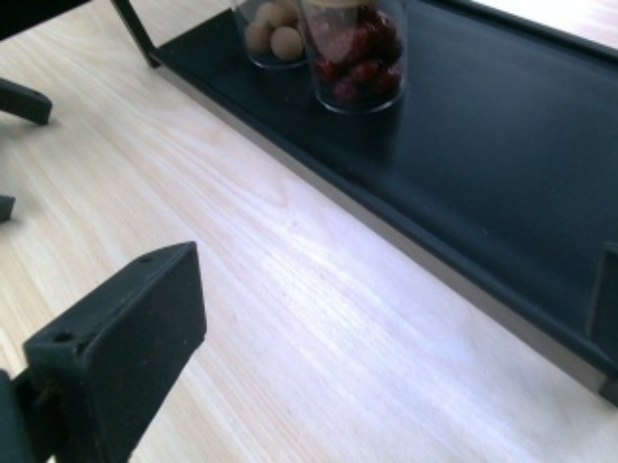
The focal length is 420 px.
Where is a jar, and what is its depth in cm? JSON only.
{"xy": [354, 29], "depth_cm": 23.2}
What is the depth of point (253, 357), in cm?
19.6
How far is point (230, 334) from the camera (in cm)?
20.4
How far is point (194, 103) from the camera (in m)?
0.316
